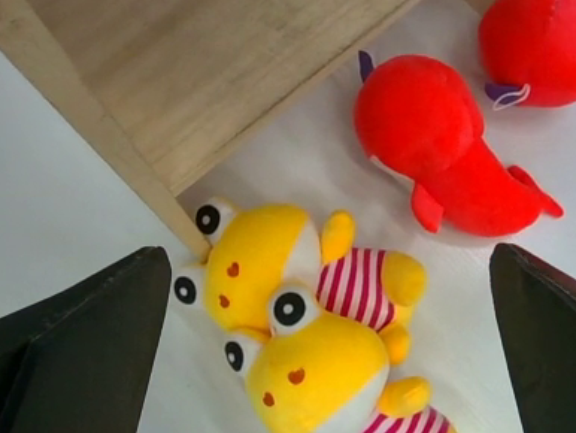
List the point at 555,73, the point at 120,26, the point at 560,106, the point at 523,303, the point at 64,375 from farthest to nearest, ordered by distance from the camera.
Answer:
the point at 560,106
the point at 555,73
the point at 120,26
the point at 523,303
the point at 64,375

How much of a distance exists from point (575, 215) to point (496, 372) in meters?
0.168

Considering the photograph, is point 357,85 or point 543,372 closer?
point 543,372

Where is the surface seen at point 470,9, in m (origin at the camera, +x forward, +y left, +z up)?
(0.599, -0.195, 0.220)

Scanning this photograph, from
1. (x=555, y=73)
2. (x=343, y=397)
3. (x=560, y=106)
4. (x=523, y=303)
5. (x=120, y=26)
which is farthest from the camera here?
(x=560, y=106)

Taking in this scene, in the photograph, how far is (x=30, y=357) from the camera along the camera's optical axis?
0.087 meters

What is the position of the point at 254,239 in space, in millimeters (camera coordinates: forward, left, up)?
(454, 25, -17)

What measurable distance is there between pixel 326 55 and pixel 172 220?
0.462 ft

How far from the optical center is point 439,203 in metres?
0.493

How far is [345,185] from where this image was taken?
555 millimetres

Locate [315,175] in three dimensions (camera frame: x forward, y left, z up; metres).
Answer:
(0.559, -0.027, 0.040)

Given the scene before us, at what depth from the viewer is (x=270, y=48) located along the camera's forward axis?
1.166 ft

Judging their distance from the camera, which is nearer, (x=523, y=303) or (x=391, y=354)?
(x=523, y=303)

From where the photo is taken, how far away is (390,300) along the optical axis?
0.464 metres

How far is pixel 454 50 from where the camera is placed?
588 millimetres

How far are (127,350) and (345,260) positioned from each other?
1.160 ft

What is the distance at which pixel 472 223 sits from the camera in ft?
1.651

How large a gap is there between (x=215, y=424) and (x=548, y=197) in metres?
0.364

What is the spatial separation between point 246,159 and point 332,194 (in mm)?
89

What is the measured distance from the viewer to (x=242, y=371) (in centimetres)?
44.9

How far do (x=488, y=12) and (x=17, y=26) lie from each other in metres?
0.475

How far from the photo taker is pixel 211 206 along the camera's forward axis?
0.481 m

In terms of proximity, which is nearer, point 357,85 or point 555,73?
point 555,73
